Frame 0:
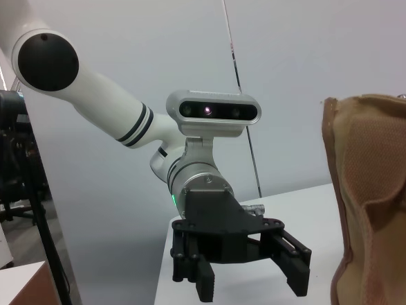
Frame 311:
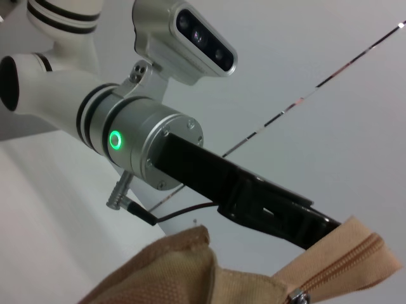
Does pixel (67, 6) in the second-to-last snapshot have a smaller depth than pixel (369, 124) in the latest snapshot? No.
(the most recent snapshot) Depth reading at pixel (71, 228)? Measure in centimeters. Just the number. 48.8
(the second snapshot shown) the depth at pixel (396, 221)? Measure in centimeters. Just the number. 63.8
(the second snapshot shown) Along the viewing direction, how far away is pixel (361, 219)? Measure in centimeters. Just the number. 64.9
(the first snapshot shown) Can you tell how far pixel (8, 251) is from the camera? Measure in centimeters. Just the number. 343.6
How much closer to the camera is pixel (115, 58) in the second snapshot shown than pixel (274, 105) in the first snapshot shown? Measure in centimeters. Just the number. 16.0
